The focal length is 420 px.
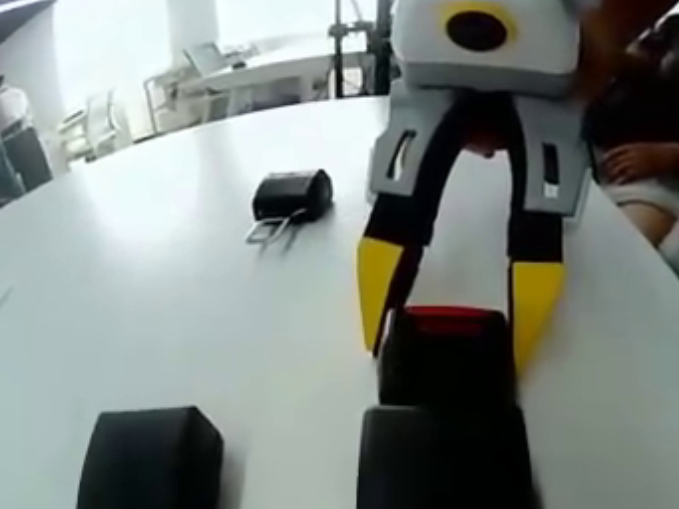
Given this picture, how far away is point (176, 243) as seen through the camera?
12.32 inches

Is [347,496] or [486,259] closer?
[347,496]

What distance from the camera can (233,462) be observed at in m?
0.147

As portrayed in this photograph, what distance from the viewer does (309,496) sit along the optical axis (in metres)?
0.131

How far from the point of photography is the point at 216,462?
0.138 m

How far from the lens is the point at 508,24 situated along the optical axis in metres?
0.138

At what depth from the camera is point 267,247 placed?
0.278 metres

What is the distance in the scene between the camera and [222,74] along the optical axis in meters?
1.946

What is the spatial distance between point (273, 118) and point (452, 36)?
508mm

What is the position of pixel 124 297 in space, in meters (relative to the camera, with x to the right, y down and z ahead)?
(-0.149, 0.020, 0.264)

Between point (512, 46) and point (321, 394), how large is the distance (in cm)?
16.3

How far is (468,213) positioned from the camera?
0.929 feet

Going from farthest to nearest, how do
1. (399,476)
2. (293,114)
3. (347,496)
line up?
(293,114) → (347,496) → (399,476)

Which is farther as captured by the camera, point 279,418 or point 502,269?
point 502,269

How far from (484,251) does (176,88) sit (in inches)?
184.54

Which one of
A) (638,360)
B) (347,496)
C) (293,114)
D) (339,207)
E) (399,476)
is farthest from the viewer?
(293,114)

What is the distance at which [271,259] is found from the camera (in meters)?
0.265

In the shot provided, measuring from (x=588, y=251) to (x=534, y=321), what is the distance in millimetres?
113

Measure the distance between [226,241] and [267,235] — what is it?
0.032 meters

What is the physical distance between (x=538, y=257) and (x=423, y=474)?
105 mm

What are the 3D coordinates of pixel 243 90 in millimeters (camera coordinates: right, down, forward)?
(-533, -881, 2092)

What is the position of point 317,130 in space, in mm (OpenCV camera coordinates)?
(-32, -156, 514)

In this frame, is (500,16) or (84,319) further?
(84,319)
